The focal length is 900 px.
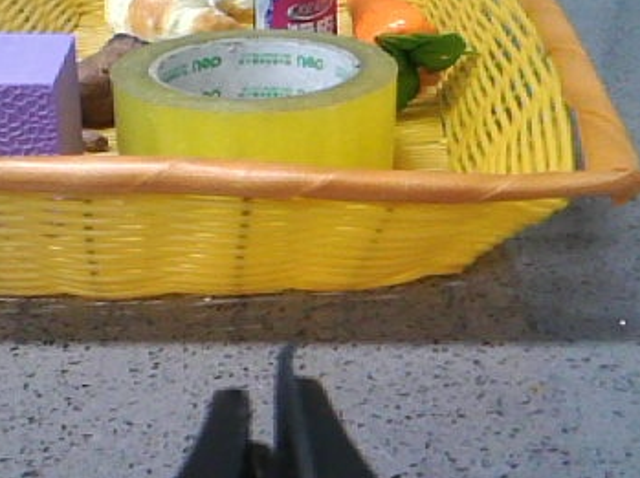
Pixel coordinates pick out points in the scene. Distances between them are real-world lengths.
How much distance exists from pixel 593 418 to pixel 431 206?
0.07 m

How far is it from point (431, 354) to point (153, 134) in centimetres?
12.2

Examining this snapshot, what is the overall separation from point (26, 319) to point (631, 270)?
0.678ft

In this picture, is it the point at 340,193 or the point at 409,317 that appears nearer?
the point at 340,193

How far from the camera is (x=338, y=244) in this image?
27.9 centimetres

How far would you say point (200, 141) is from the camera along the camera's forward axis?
30.5cm

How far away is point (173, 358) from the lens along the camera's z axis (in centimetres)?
27.7

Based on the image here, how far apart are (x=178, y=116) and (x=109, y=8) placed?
9.06 inches

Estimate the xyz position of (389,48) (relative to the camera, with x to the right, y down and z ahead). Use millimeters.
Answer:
(33, -91, 432)

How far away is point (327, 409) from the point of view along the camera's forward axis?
0.344ft

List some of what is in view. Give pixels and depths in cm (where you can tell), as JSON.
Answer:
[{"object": "yellow basket", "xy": [132, 220], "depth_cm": 26.2}, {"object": "tape", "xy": [255, 97]}]

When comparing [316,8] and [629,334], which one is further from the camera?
[316,8]

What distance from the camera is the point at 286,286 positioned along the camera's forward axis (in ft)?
0.98

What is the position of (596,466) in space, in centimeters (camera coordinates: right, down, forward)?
(6.9, 5.7, 23.6)

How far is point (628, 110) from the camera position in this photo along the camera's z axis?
1.510ft

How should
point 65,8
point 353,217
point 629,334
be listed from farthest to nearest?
point 65,8 > point 629,334 > point 353,217

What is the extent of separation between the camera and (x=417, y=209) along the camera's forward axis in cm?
26.4

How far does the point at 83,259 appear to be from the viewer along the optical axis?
27.7 cm
